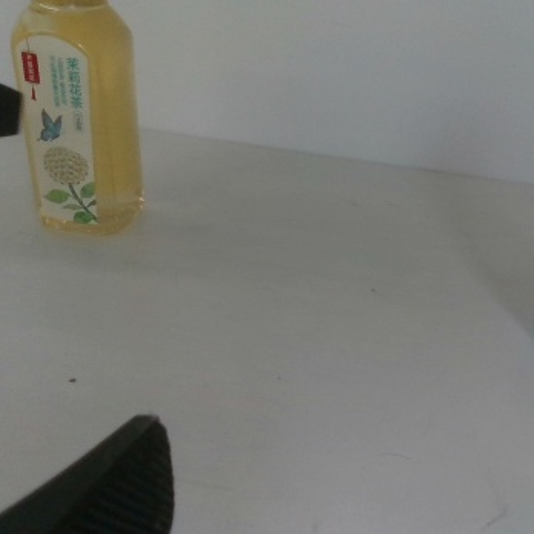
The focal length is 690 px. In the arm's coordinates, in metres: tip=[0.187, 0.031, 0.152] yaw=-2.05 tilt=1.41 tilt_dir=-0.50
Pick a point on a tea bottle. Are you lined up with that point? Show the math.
Tea bottle: pixel (80, 114)
Spot straight below the gripper: below the picture
Error right in the picture: about -0.161 m
Error up in the picture: about 0.322 m
Picture right, in the arm's axes = (cos(yaw), sin(yaw)) = (cos(-2.05), sin(-2.05)) = (-0.461, -0.887)
Picture up, in the arm's axes = (-sin(yaw), cos(yaw)) = (0.887, -0.461)
Move = error right * picture right + error up * picture up = -0.161 * (-0.461, -0.887) + 0.322 * (0.887, -0.461) = (0.360, -0.006) m
New position = tip + move = (0.187, 0.031) + (0.360, -0.006) = (0.547, 0.025) m
Distance to move = sqrt(0.360^2 + (-0.006)^2) = 0.360 m
Lined up (within 0.02 m)? 0.360 >= 0.02, so no
